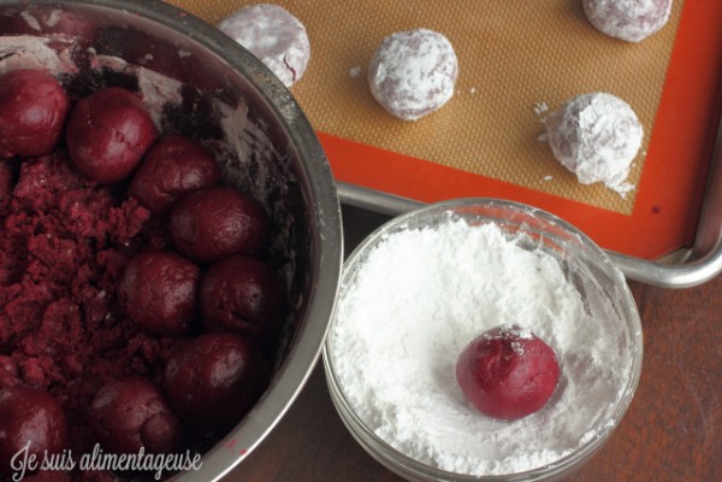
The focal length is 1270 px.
### Would the powdered sugar seen at <443, 319> go between two walls 7 cm apart? (Y/N)
N

### closer to camera: the red dough ball seen at <215, 380> or the powdered sugar seen at <443, 319>?
The red dough ball

### Any idea how wide the red dough ball seen at <215, 380> is?
About 3.1 cm

### Give me the width of the cookie dough ball on mat seen at <596, 139>, please.
About 3.4 cm

### Using depth, how far is the cookie dough ball on mat seen at <596, 139> from the red dough ball seen at <215, 380>?
About 19.3 cm

